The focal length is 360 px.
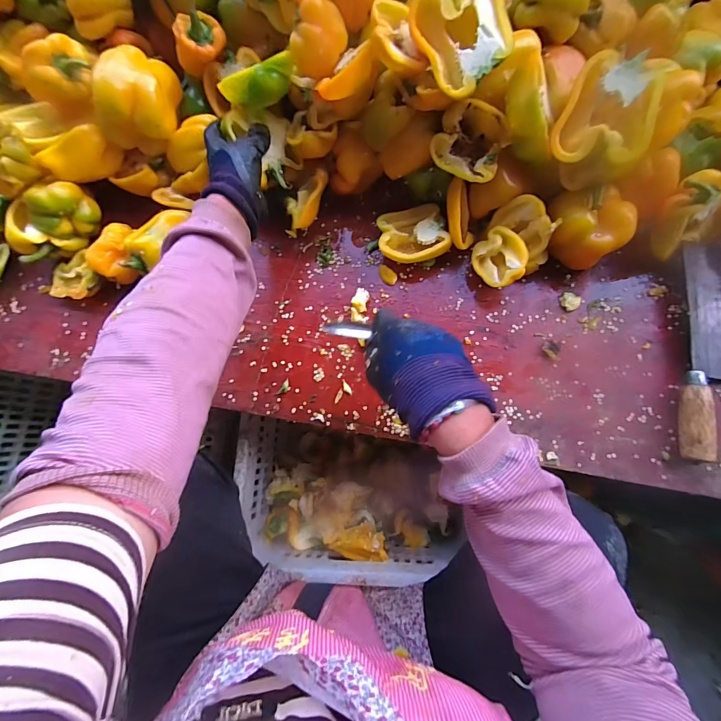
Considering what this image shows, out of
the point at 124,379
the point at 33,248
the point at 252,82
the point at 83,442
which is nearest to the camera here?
the point at 83,442

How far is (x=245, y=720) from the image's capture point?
200mm

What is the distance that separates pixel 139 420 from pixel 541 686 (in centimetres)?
34.4

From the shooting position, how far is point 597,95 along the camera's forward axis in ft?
1.219

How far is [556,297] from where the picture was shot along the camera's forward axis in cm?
46.4

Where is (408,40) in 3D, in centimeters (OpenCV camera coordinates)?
(5.4, -35.0, 38.0)

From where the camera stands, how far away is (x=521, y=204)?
429 millimetres

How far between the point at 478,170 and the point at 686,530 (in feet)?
2.815

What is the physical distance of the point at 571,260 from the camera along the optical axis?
1.479 feet

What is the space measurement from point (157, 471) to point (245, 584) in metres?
0.275

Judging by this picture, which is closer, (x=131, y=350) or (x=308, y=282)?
(x=131, y=350)

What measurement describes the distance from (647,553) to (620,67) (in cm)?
85.8

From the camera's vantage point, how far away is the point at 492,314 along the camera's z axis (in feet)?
1.531

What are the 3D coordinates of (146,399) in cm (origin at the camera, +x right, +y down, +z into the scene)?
(-14.6, 2.6, 25.2)

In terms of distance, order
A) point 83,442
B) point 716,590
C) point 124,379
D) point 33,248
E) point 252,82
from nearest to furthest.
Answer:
point 83,442 < point 124,379 < point 252,82 < point 33,248 < point 716,590

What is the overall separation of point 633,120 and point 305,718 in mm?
572

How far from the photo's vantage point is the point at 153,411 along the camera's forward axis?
0.818ft

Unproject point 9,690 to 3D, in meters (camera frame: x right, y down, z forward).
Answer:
(-0.124, 0.117, 0.135)

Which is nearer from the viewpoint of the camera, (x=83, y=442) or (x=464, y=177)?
(x=83, y=442)

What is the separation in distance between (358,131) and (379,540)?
578 mm

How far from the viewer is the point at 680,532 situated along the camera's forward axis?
0.744 metres

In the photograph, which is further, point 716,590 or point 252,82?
point 716,590

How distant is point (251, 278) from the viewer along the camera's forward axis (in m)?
0.391
